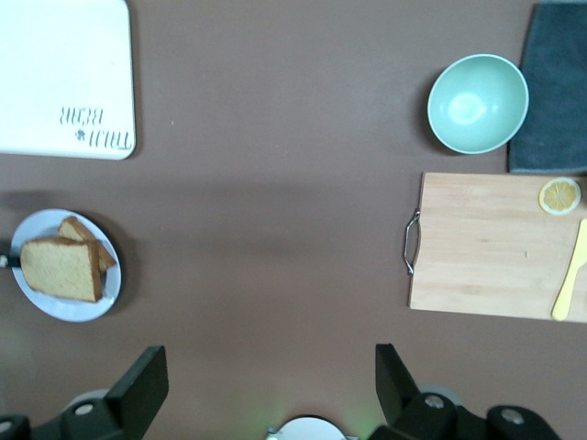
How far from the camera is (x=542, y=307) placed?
58.5 centimetres

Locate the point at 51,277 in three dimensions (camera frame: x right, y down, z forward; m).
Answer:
(-0.435, 0.100, 0.627)

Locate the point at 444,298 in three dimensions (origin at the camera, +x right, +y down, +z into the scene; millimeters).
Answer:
(254, 131, 603)

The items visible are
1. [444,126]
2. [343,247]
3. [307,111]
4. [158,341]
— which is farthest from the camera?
[158,341]

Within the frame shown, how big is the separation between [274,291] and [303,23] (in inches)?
17.71

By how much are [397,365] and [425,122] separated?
1.644 feet

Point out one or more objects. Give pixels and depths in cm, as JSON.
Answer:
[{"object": "plate", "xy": [54, 310], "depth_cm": 68.8}]

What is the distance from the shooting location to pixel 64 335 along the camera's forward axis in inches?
29.02

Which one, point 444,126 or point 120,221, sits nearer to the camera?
point 444,126

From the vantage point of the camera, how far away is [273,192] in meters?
0.608

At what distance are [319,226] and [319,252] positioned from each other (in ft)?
0.152

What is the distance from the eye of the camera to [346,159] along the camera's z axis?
0.581 metres

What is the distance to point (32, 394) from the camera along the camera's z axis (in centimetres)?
78.7

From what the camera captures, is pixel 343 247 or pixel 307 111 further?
pixel 343 247

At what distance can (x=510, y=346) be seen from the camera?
2.023 ft

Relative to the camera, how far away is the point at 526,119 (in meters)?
0.531

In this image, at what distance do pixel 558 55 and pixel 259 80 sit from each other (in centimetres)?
44.1

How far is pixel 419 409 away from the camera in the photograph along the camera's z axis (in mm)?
101
